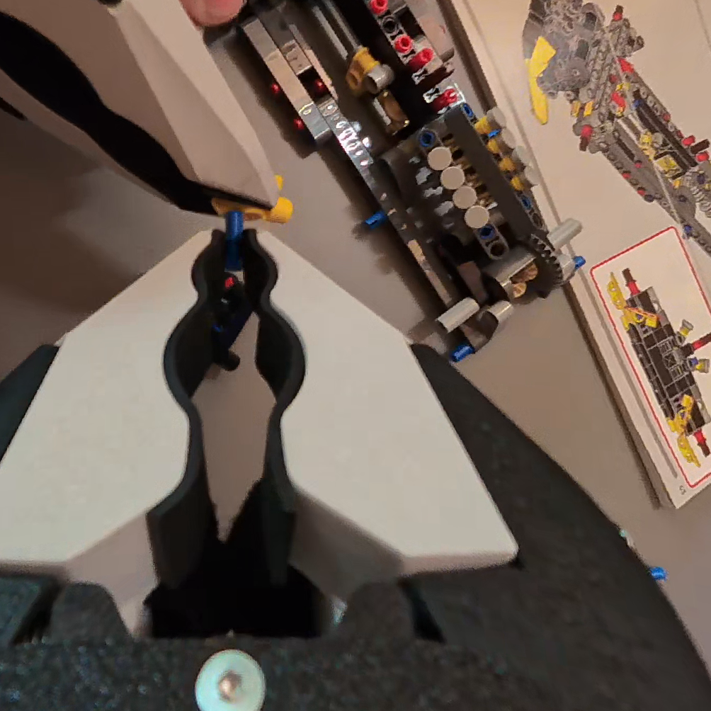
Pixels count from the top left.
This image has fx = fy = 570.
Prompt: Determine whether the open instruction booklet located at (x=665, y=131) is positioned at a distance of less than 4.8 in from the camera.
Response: No

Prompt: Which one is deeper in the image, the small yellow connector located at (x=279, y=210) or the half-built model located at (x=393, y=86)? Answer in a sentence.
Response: Between the half-built model located at (x=393, y=86) and the small yellow connector located at (x=279, y=210), the object deeper in the scene is the half-built model.

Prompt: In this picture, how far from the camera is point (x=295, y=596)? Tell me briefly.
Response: Along the camera's viewing axis, point (x=295, y=596) is 231 mm out.

